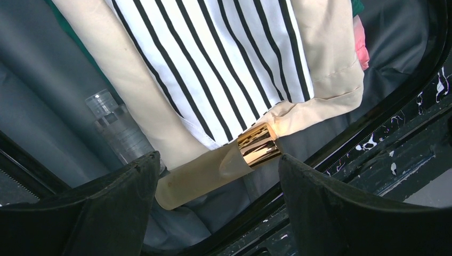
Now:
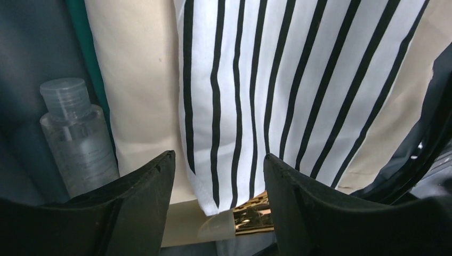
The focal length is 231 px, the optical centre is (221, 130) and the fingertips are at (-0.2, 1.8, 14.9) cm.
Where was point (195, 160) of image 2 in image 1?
[178, 107]
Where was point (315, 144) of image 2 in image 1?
[271, 60]
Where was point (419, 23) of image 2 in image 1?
out of view
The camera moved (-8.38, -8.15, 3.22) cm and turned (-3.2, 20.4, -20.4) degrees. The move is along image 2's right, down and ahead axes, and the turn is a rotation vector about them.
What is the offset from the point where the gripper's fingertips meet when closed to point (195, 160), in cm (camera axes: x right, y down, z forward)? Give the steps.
In image 1: (178, 107)
Lens distortion: small
Corrected for the turn = (178, 107) rotated by (3.2, -20.4, 20.4) degrees = (99, 58)
Shift in y = 58 - 160 = -102 px
Pixels from centre = 58 - 130 = -72 px
Depth = (focal length * move down - pixels from centre * move ahead) / shift = (231 * (-8.15) - (-72) * 3.22) / (-102) = (-1882.65 - (-231.84)) / (-102) = -1650.81 / (-102) = 16.2 cm
Right of the camera = (x - centre x) * depth / focal length = (195 - 221) * 16.2 / 231 = -1.8 cm
Down from the camera = (y - centre y) * depth / focal length = (160 - 130) * 16.2 / 231 = 2.1 cm
From the fingertips = (right, down, depth) - fingertips = (-1.8, 2.1, 16.2) - (-0.2, 1.8, 14.9) = (-1.6, 0.3, 1.3) cm
Between the fingers? maybe
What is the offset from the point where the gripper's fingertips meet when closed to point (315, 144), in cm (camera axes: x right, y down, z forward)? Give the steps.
In image 1: (271, 60)
Lens distortion: small
Corrected for the turn = (271, 60) rotated by (3.2, -20.4, 20.4) degrees = (213, 55)
Shift in x = 213 - 315 = -102 px
Pixels from centre = 213 - 221 = -8 px
Depth = (focal length * move right - pixels from centre * move ahead) / shift = (231 * (-8.38) - (-8) * 3.22) / (-102) = (-1935.78 - (-25.76)) / (-102) = -1910.02 / (-102) = 18.7 cm
Right of the camera = (x - centre x) * depth / focal length = (315 - 221) * 18.7 / 231 = 7.6 cm
Down from the camera = (y - centre y) * depth / focal length = (144 - 130) * 18.7 / 231 = 1.1 cm
From the fingertips = (right, down, depth) - fingertips = (7.6, 1.1, 18.7) - (-0.2, 1.8, 14.9) = (7.8, -0.7, 3.8) cm
Between the fingers? no
